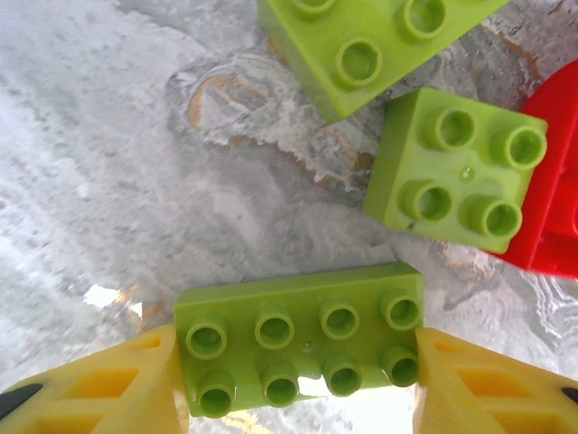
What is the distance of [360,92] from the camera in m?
0.074

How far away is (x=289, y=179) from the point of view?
95mm

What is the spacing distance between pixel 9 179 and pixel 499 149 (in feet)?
0.386

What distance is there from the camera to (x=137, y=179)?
92 millimetres

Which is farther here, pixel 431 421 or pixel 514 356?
pixel 514 356

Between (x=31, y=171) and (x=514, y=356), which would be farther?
(x=514, y=356)

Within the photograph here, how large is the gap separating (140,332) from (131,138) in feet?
0.175

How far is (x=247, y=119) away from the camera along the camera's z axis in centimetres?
9.1

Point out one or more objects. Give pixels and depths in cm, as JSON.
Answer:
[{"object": "lime green two-by-four lego", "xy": [298, 334], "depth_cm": 9.0}]

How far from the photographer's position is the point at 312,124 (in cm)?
9.3

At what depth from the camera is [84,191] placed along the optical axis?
0.299 ft

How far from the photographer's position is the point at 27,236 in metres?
0.092

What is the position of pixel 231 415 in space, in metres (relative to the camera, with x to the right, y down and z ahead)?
(-0.019, 0.060, 0.106)

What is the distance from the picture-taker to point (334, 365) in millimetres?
88

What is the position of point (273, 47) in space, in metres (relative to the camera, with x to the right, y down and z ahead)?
(-0.005, -0.043, 0.089)

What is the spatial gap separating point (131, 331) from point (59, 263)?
2.7cm
